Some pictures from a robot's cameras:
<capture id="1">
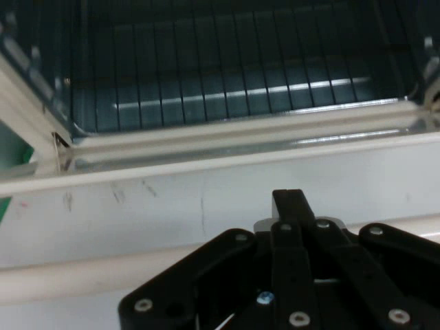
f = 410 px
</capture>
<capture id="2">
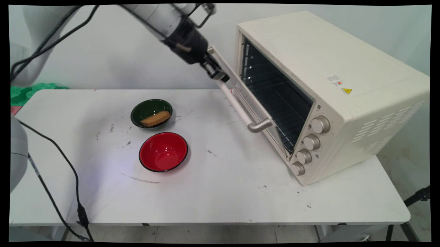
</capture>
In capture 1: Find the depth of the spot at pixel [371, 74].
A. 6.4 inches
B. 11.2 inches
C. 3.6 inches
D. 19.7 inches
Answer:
D
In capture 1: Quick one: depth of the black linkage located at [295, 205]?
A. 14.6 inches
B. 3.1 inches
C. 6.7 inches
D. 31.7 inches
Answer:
C
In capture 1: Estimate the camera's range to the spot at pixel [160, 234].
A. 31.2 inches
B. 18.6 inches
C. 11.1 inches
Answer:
B
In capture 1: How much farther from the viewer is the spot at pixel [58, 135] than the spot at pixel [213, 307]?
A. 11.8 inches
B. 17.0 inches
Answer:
A
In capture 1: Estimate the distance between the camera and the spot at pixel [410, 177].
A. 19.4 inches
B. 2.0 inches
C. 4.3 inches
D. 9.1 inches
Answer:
A
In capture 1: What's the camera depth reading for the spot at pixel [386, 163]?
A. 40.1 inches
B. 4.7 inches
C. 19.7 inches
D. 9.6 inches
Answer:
C
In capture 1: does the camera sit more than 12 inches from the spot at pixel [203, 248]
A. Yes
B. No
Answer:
B
